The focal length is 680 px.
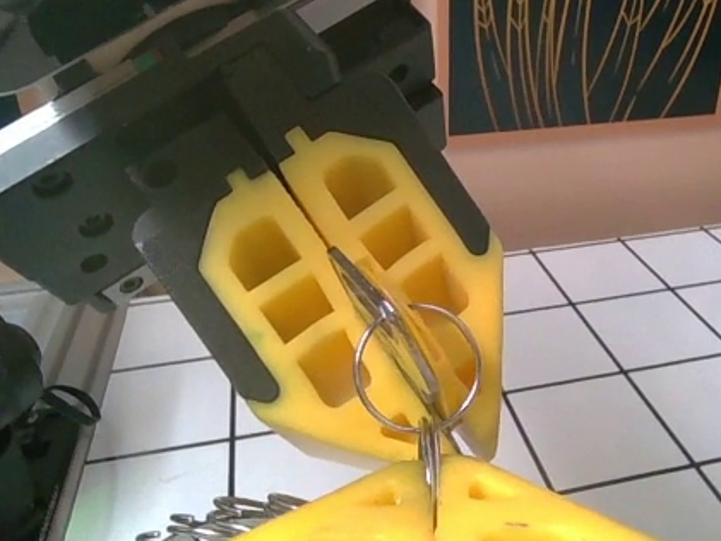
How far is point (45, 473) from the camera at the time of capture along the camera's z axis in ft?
1.52

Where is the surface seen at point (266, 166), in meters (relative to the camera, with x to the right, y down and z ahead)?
(-0.016, -0.018, 0.119)

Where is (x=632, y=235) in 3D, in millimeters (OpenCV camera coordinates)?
(295, -38, 709)

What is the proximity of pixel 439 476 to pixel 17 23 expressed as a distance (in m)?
0.08

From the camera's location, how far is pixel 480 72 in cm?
65.5

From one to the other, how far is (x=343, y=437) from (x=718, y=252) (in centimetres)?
66.8

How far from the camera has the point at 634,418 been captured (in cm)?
47.3

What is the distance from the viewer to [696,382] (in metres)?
0.50

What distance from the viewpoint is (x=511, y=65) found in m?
0.66

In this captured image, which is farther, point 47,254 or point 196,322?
point 47,254

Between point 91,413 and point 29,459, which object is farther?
point 91,413

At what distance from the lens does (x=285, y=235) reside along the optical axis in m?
0.12

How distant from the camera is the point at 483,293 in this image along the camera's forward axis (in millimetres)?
117

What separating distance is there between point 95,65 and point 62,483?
40.2 centimetres

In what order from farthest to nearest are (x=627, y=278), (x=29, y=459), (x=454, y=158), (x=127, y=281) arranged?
(x=454, y=158)
(x=627, y=278)
(x=29, y=459)
(x=127, y=281)

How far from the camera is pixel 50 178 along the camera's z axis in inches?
4.78

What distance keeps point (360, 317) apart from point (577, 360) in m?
0.46

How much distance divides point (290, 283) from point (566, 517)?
0.196 feet

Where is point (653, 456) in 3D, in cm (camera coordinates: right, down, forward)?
(19.7, 12.5, 44.2)

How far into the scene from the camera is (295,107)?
12.0 cm

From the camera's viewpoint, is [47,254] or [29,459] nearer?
[47,254]

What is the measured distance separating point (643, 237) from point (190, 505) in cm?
51.8

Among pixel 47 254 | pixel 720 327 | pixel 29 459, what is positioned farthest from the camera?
pixel 720 327
